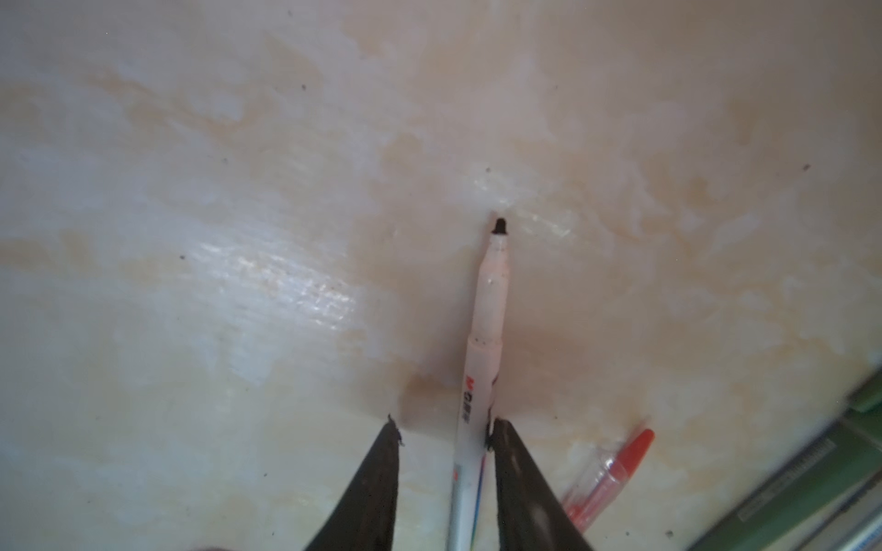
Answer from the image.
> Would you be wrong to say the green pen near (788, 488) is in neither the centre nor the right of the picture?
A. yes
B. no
A
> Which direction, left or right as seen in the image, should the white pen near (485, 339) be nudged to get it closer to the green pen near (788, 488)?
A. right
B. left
A
